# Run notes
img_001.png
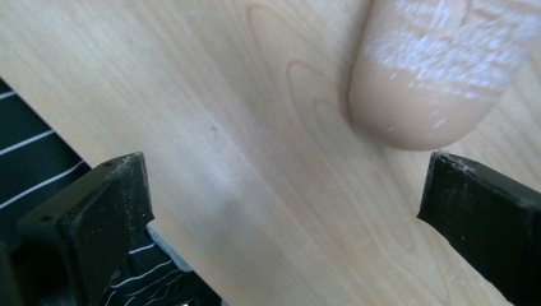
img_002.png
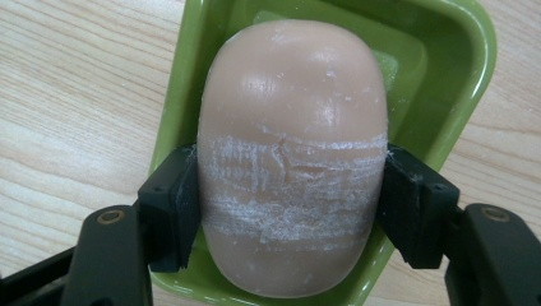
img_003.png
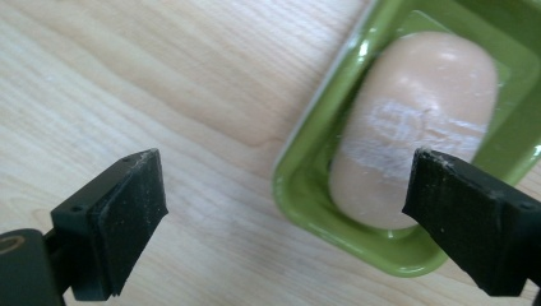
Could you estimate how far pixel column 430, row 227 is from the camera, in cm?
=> 8.9 cm.
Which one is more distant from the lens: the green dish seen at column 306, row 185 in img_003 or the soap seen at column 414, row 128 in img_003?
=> The green dish.
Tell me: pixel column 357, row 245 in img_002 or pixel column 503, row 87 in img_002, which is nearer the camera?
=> Pixel column 357, row 245 in img_002.
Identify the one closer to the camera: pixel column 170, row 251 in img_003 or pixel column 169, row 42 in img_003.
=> Pixel column 169, row 42 in img_003.
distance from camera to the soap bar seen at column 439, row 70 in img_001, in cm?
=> 9.8 cm.
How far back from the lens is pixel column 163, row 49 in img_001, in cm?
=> 13.3 cm.
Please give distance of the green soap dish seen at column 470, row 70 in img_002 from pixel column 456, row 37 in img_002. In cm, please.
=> 1.1 cm.
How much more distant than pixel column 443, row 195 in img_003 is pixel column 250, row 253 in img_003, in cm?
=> 9.7 cm.
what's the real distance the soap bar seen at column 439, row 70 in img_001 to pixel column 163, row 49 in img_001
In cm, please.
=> 11.9 cm.
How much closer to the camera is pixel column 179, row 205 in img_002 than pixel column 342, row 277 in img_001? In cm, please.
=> 10.5 cm.
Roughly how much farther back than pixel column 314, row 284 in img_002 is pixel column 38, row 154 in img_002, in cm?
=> 4.6 cm.
